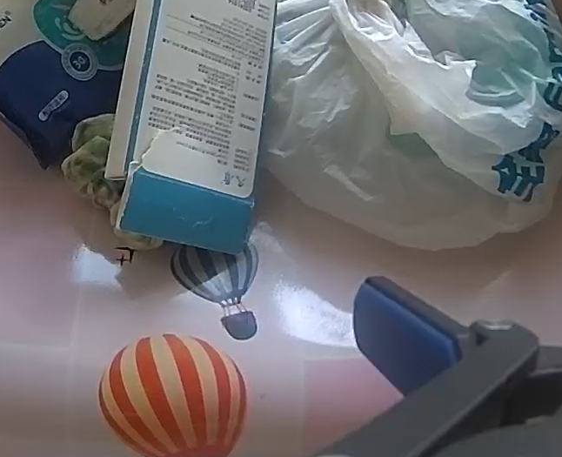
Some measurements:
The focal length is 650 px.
point (52, 384) or point (33, 15) in front:
point (52, 384)
distance from camera to point (535, 183):
11.8 inches
sensor-to-point (65, 397) distance:
10.0 inches
depth to point (264, 128):
12.3 inches
point (280, 184) z distance from camera:
13.1 inches
point (33, 15) ↔ point (535, 183) distance:
10.4 inches
distance camera to point (414, 218):
11.9 inches
